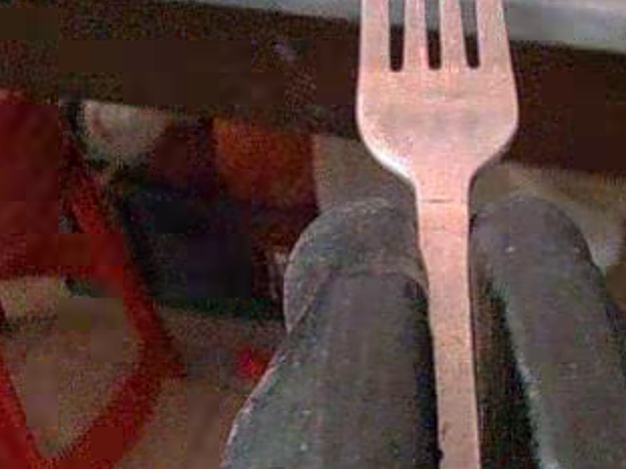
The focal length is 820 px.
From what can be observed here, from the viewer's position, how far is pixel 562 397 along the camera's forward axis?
0.206ft

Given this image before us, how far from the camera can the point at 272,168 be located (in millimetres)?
983

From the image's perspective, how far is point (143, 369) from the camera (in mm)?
914

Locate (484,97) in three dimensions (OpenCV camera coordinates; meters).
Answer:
(0.027, -0.021, 0.123)

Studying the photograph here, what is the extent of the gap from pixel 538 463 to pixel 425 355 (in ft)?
0.043

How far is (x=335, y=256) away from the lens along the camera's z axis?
8.2cm

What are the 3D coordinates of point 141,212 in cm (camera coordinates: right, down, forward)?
(-21.6, -3.0, 105.8)

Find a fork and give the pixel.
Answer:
(427,61)

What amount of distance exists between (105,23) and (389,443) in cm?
32.0

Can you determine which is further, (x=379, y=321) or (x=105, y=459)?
(x=105, y=459)

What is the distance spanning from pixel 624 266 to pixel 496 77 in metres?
0.726

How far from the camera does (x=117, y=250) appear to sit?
2.913ft

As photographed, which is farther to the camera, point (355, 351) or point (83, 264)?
point (83, 264)

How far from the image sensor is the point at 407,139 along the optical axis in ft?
0.387

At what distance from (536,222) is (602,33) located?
0.211m

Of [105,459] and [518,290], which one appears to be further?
[105,459]

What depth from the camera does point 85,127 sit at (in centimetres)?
101.8

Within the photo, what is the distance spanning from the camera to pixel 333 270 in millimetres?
79
